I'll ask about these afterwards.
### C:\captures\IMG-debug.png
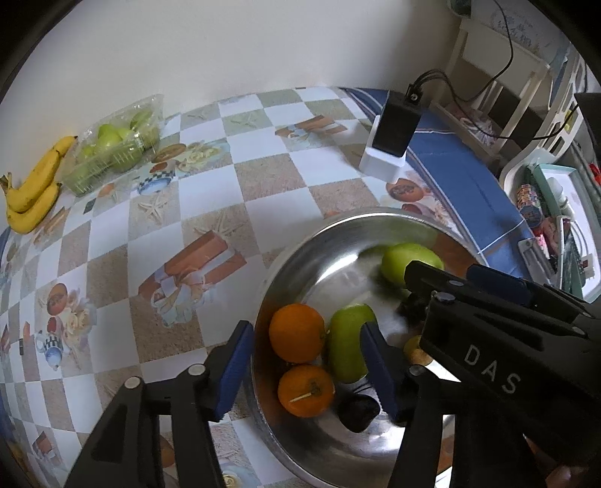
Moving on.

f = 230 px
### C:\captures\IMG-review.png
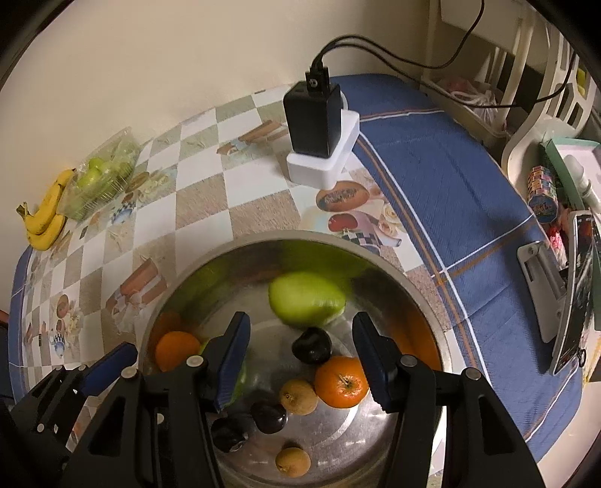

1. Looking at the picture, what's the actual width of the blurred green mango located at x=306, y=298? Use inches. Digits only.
1.5
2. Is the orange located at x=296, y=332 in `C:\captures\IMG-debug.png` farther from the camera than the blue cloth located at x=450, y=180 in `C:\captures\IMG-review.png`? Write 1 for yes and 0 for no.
0
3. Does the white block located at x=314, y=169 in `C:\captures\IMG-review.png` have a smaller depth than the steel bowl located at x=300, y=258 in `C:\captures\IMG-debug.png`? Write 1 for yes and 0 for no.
0
